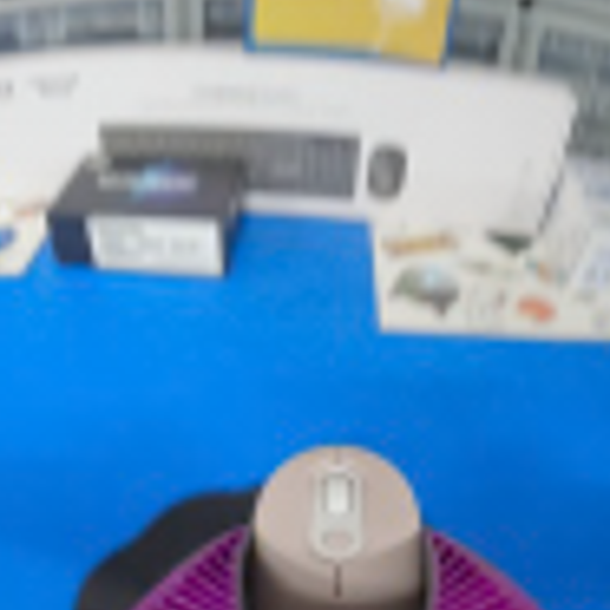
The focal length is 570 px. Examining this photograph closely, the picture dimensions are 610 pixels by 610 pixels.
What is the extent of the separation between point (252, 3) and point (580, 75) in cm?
30.1

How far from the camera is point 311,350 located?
1.270 feet

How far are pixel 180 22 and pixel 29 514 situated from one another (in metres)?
0.408

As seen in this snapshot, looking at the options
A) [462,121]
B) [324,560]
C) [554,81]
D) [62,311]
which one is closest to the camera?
[324,560]

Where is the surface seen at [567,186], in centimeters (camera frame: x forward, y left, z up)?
(44.8, -22.3, 10.2)

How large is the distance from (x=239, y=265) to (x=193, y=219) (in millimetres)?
59

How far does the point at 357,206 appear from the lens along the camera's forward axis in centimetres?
49.6

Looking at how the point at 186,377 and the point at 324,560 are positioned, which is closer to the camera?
the point at 324,560

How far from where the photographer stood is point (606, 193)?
0.438m

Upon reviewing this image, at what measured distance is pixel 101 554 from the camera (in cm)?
27.1

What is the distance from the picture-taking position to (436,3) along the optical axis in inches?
14.58

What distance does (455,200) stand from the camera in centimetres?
48.5

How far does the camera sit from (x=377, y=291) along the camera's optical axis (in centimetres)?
43.4

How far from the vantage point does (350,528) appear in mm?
131

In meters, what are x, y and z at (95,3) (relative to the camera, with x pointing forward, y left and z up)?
(0.446, 0.194, 0.275)

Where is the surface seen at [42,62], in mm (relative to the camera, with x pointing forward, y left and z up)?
(426, 228, 209)

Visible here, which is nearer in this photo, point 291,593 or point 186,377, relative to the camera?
point 291,593

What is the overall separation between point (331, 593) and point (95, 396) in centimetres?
26.6

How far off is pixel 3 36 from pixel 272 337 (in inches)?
16.00

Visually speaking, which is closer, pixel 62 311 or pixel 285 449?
pixel 285 449

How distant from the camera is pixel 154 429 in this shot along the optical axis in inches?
13.14

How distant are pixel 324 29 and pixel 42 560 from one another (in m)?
0.398

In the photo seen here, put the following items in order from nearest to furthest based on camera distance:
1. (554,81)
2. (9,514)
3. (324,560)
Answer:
(324,560) < (9,514) < (554,81)
